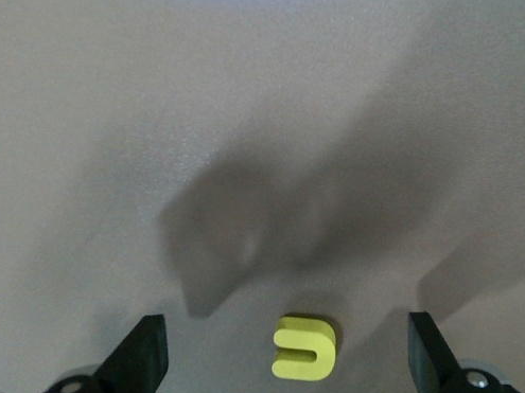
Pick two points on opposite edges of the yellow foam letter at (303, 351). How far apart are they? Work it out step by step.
Actual span ≈ 2.6 cm
Edges: (301, 381), (307, 317)
Span in pixels = sqrt((307 - 301)^2 + (381 - 317)^2) = 64 px
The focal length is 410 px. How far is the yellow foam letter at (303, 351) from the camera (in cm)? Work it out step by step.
Depth = focal length * actual span / span in pixels = 410 * 2.6 / 64 = 16.7 cm
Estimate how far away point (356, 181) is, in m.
0.14
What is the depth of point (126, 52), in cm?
13.4
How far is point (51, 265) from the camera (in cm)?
16.1
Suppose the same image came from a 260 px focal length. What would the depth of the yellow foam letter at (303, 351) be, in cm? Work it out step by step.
Depth = focal length * actual span / span in pixels = 260 * 2.6 / 64 = 10.6 cm
